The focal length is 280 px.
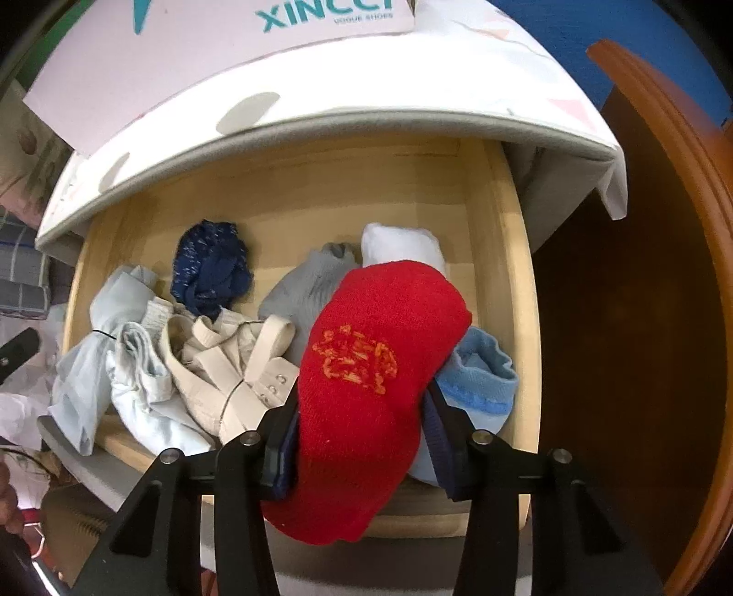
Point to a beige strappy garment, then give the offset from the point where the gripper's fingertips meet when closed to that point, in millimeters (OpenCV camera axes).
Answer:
(228,366), offset (-83, -3, 25)

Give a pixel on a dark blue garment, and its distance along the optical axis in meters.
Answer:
[211,268], 0.204 meters

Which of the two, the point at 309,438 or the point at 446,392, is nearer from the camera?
the point at 309,438

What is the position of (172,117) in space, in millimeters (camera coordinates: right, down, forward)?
(-114, -115, 107)

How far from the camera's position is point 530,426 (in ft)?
0.38

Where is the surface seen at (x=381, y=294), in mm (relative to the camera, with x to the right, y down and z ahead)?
(7, -7, 116)

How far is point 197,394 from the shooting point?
145 mm

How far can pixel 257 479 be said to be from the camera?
2.51 inches

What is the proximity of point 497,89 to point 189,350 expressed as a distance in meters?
0.22

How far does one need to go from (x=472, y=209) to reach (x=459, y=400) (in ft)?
0.49

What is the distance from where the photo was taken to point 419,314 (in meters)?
0.11

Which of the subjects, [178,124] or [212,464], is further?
[178,124]

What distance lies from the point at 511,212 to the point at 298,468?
0.16 metres

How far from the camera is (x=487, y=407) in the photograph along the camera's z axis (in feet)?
0.40

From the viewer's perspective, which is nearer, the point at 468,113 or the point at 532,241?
the point at 468,113

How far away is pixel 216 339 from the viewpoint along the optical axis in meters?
0.15

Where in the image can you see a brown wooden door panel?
(664, 321)

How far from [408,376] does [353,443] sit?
33 millimetres

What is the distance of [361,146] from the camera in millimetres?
232

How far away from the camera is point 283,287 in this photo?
188 millimetres
